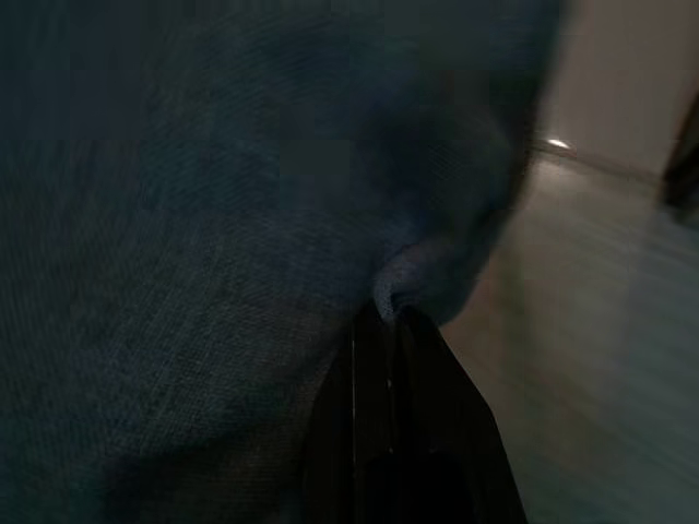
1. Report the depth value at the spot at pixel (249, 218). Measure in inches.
Looks like 3.6 inches.
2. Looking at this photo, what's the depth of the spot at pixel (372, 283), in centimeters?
That's 10.1 centimeters.
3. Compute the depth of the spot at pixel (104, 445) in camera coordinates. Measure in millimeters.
Estimated at 72 millimeters.
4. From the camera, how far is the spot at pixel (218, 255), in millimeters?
It's 88 millimeters away.
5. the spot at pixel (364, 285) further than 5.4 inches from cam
No.
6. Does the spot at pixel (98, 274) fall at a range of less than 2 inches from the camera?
No.
